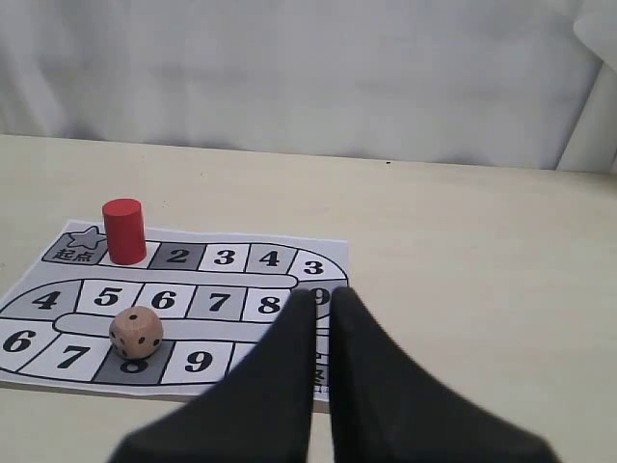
How far into the scene is the board located at (225, 258), counting from the camera?

That's 477 millimetres.

What is the true 3D distance from the point at (244, 223) to the point at (335, 175)?

181 millimetres or so.

